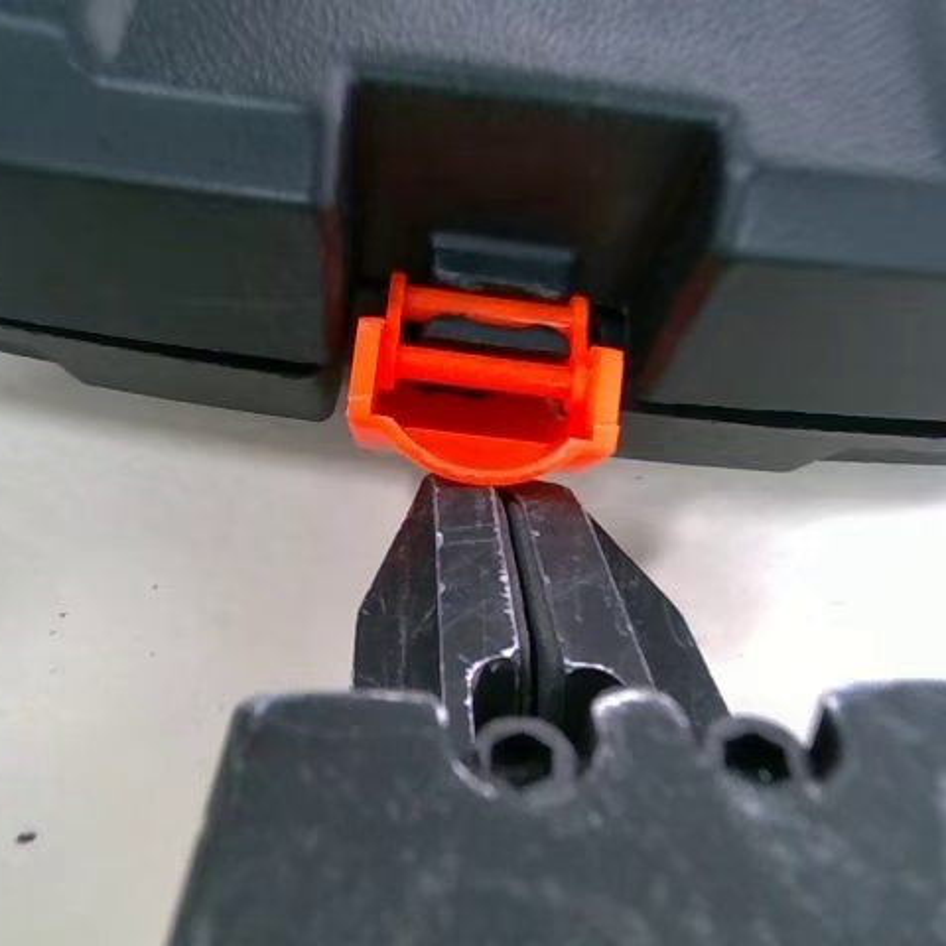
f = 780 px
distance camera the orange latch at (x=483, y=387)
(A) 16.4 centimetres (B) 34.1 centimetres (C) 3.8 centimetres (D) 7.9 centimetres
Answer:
D
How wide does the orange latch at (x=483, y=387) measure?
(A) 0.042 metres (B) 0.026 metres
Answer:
B
